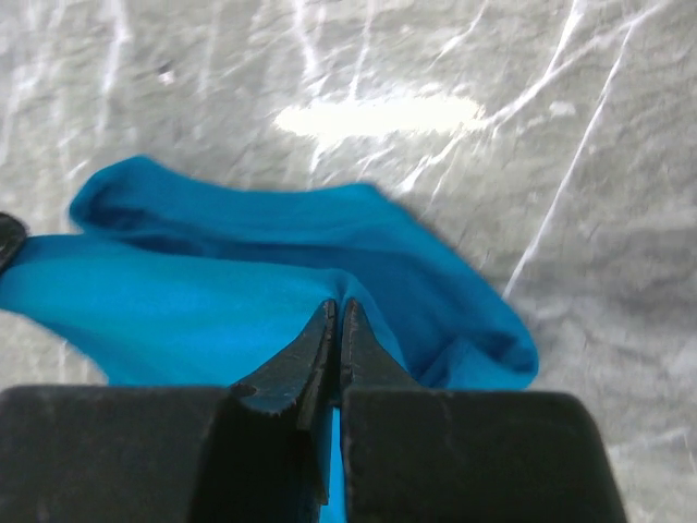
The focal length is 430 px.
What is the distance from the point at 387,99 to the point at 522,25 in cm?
5.9

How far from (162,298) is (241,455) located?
177 millimetres

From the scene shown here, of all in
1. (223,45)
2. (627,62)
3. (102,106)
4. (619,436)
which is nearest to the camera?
(627,62)

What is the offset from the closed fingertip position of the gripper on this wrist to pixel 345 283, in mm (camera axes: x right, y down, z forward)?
(1, -8, 25)

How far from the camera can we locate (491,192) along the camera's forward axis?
0.578ft

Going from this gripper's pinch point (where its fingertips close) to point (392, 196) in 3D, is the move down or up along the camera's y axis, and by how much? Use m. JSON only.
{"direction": "up", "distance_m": 0.047}

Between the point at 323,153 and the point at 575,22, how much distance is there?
4.45 inches

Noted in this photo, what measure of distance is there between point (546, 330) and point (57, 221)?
13.21 inches

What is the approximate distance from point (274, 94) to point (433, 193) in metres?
0.093

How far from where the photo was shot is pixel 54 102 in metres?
0.282

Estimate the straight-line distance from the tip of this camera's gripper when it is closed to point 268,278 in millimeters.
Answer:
52

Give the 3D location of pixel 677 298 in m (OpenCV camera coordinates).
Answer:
(0.119, 0.014, 0.157)

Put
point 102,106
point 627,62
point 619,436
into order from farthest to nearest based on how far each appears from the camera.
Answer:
point 102,106 → point 619,436 → point 627,62

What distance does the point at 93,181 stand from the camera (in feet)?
0.834

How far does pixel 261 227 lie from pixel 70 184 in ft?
0.573

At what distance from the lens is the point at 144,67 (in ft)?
0.791

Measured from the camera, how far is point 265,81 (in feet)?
0.687

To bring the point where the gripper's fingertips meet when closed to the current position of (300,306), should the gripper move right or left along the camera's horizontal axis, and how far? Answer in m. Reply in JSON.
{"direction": "left", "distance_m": 0.019}

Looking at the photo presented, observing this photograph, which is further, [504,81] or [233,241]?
[233,241]

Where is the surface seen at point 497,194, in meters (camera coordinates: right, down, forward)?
(0.058, -0.027, 0.175)

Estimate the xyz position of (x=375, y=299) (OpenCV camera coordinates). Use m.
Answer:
(0.008, 0.019, 0.200)

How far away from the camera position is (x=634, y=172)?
15.3 cm

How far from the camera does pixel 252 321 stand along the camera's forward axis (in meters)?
0.200

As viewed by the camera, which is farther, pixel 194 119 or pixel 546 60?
pixel 194 119

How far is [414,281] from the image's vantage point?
0.635 feet

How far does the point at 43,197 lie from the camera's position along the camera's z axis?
315mm

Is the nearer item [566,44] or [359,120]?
[566,44]
